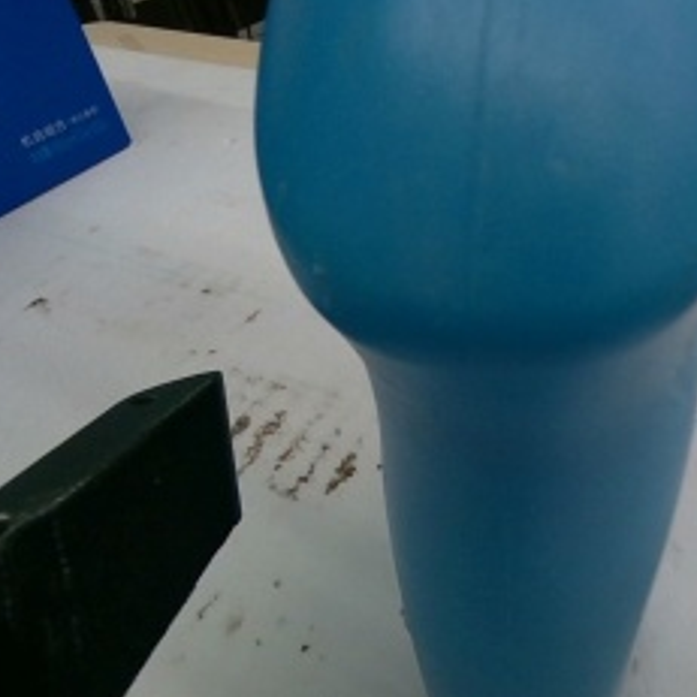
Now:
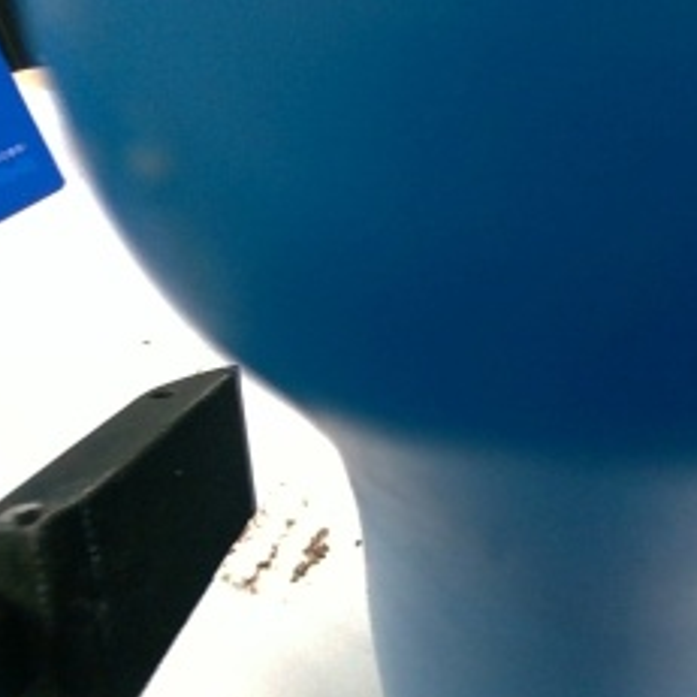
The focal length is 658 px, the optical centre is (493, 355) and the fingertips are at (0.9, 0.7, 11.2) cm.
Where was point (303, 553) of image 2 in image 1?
[335, 471]
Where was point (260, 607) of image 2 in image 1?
[302, 513]
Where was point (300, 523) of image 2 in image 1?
[333, 448]
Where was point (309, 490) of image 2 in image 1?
[340, 422]
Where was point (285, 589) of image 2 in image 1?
[320, 498]
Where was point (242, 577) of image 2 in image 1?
[286, 487]
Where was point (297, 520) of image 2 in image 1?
[330, 445]
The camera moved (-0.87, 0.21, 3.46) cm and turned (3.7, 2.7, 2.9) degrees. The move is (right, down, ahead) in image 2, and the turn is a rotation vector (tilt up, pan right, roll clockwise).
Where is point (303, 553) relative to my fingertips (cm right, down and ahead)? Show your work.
In image 1: (335, 471)
Lens distortion: small
Corrected for the turn = (335, 471) rotated by (-3.7, -2.7, -2.9) degrees = (307, 526)
Shift in y = 526 - 553 = -27 px
Pixels from centre = 526 - 355 = 171 px
Depth = (focal length * move down - pixels from centre * move ahead) / shift = (658 * 0.21 - 171 * 3.46) / (-27) = (138.18 - 591.66) / (-27) = -453.48 / (-27) = 16.8 cm
Right of the camera = (x - centre x) * depth / focal length = (303 - 493) * 16.8 / 658 = -4.9 cm
Down from the camera = (y - centre y) * depth / focal length = (553 - 355) * 16.8 / 658 = 5.1 cm
Offset = (right, down, depth) - fingertips = (-4.9, 5.1, 16.8) - (0.9, 0.7, 11.2) = (-5.8, 4.4, 5.6) cm
If I closed now, would that point be between the fingertips? no
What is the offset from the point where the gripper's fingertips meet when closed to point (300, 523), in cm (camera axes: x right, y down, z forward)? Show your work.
In image 1: (333, 448)
Lens distortion: small
Corrected for the turn = (333, 448) rotated by (-3.7, -2.7, -2.9) degrees = (304, 502)
Shift in y = 502 - 523 = -21 px
Pixels from centre = 502 - 355 = 147 px
Depth = (focal length * move down - pixels from centre * move ahead) / shift = (658 * 0.21 - 147 * 3.46) / (-21) = (138.18 - 508.62) / (-21) = -370.44 / (-21) = 17.6 cm
Right of the camera = (x - centre x) * depth / focal length = (300 - 493) * 17.6 / 658 = -5.2 cm
Down from the camera = (y - centre y) * depth / focal length = (523 - 355) * 17.6 / 658 = 4.5 cm
Offset = (right, down, depth) - fingertips = (-5.2, 4.5, 17.6) - (0.9, 0.7, 11.2) = (-6.1, 3.8, 6.4) cm
If I closed now, would that point be between the fingertips? no
